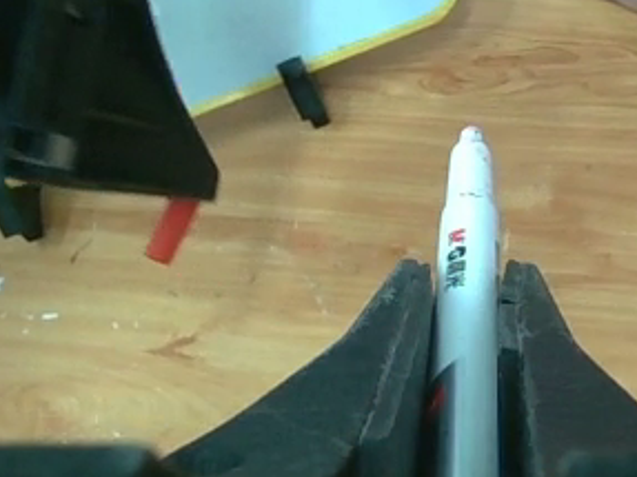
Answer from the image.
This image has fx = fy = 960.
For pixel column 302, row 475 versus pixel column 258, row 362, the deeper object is pixel column 258, row 362.
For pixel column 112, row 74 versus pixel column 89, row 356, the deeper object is pixel column 89, row 356.
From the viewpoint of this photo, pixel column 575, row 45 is 46.4 cm away.
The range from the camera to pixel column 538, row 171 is 43.8 cm.
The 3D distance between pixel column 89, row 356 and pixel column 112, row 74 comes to 19.9 cm.
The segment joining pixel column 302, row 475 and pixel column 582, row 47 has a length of 42.8 cm.
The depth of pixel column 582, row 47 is 46.3 cm.
